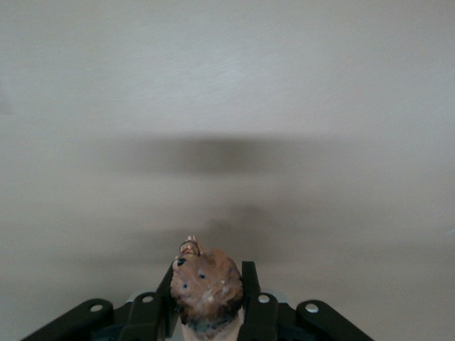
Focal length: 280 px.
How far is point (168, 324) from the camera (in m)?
0.12
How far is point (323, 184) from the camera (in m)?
0.23
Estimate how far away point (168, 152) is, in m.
0.22
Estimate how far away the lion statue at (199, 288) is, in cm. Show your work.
Real size ≈ 3.4 cm
Endpoints: (170, 288), (242, 288)
Apparent size = 242 − 170 = 72 px
Distance from the camera = focal length × real size / apparent size = 280 × 3.4 / 72 = 13.2 cm
